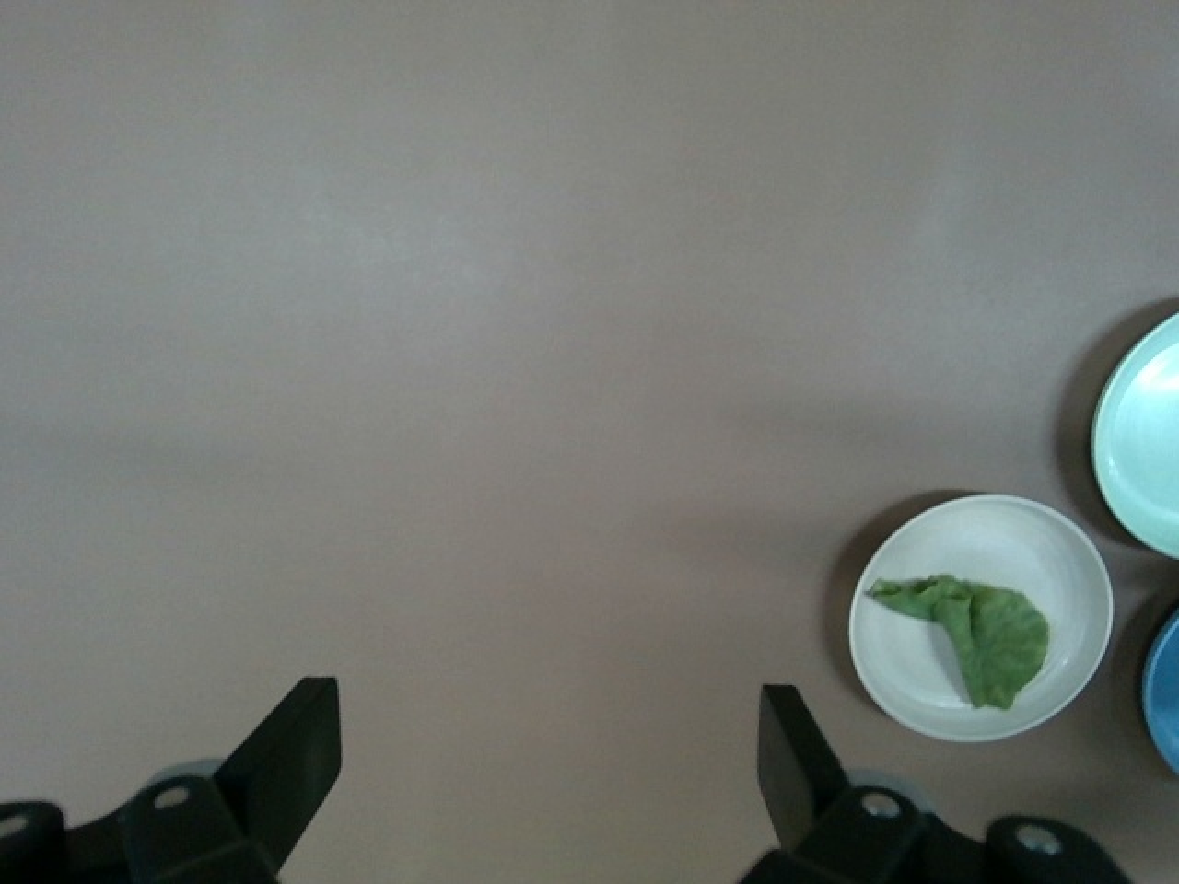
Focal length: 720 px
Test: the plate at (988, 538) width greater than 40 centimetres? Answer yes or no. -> no
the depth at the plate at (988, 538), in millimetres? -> about 544 millimetres
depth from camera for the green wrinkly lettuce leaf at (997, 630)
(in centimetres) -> about 54.4 centimetres
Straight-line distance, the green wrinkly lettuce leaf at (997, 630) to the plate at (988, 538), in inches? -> about 2.8 inches
